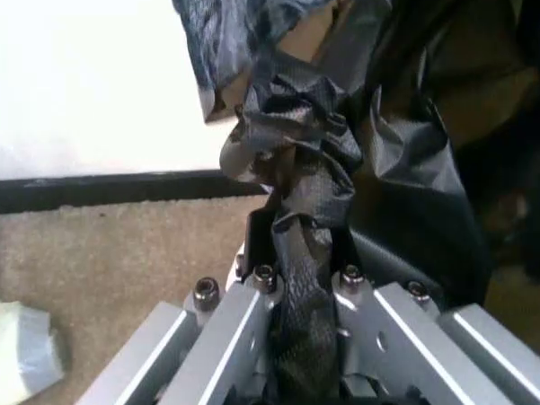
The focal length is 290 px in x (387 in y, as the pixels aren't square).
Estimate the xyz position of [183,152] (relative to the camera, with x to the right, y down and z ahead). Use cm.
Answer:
(-13.8, -6.0, 46.3)

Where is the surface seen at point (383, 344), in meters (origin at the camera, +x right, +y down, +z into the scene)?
(0.031, 0.029, 0.080)

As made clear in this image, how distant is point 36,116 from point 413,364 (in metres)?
0.460

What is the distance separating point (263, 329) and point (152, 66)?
0.348 m

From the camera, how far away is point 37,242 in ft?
1.408

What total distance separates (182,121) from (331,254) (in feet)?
1.216

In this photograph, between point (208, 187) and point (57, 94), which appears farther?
point (208, 187)

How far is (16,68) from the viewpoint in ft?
1.067

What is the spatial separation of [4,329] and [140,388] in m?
0.401

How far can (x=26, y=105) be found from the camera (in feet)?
1.163

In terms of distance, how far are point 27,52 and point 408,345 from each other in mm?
420

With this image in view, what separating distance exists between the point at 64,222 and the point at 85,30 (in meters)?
0.246

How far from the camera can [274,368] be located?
0.301 ft

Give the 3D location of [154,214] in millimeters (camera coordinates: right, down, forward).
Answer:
(-198, 15, 494)

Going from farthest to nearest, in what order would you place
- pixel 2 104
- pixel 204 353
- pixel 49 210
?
pixel 49 210 > pixel 2 104 > pixel 204 353

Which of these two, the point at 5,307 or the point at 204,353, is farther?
the point at 5,307

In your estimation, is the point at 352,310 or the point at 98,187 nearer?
the point at 352,310

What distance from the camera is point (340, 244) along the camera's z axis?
0.107m

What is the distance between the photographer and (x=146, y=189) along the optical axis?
19.06 inches

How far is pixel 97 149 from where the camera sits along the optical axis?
42.0 cm

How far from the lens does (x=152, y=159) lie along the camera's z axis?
1.497 feet

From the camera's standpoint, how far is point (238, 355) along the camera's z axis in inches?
2.85

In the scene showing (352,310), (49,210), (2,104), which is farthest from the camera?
(49,210)
